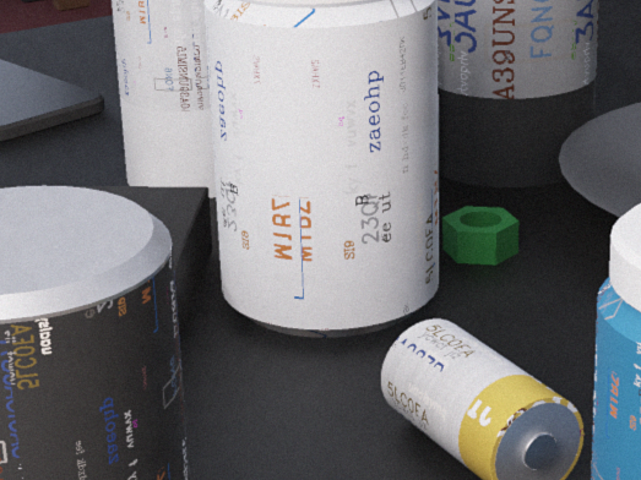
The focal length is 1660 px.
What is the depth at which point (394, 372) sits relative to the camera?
1.669 ft

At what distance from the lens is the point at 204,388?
550mm

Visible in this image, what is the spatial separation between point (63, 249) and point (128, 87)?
1.076 feet

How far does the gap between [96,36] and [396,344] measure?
0.486 meters

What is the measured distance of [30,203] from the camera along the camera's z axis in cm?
40.8

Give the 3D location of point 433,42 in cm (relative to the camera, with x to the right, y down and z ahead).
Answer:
(3.8, -6.7, 56.2)

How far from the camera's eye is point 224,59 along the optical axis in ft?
1.815

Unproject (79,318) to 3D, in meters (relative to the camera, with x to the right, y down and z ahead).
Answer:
(-0.053, 0.017, 0.363)

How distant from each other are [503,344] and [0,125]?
0.313m

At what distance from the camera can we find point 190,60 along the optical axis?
68.5 cm

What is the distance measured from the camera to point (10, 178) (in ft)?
2.428

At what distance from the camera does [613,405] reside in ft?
1.383

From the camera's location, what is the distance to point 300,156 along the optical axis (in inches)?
21.65
